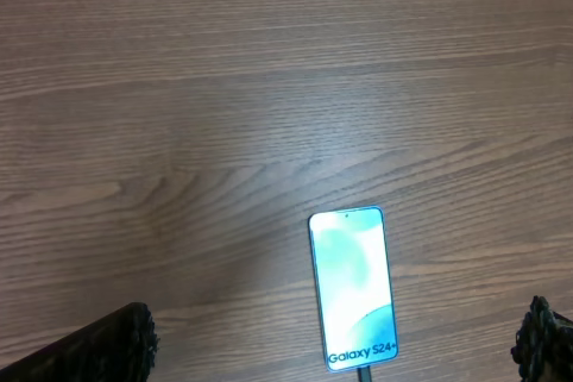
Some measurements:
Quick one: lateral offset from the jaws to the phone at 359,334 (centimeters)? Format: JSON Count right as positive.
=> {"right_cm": 1.7}
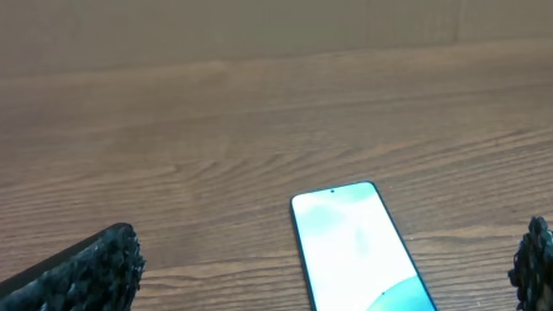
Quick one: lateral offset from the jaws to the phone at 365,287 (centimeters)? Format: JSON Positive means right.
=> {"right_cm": 2.1}
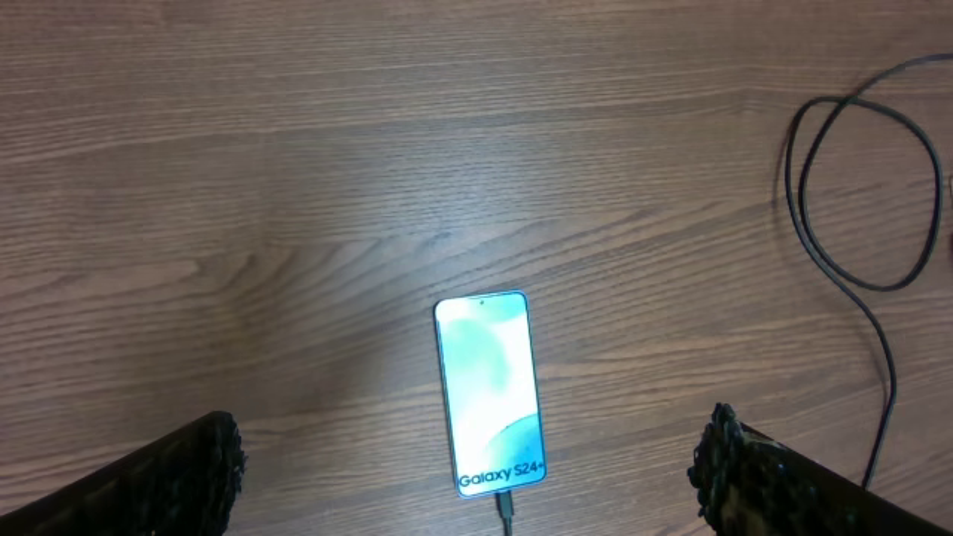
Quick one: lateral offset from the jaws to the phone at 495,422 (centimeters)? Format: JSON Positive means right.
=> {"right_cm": 1.4}
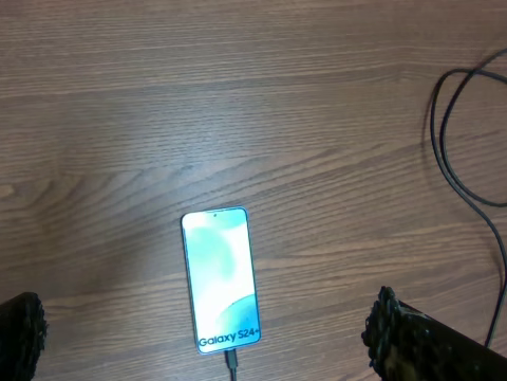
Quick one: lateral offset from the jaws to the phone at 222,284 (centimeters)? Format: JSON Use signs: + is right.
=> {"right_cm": 1.2}
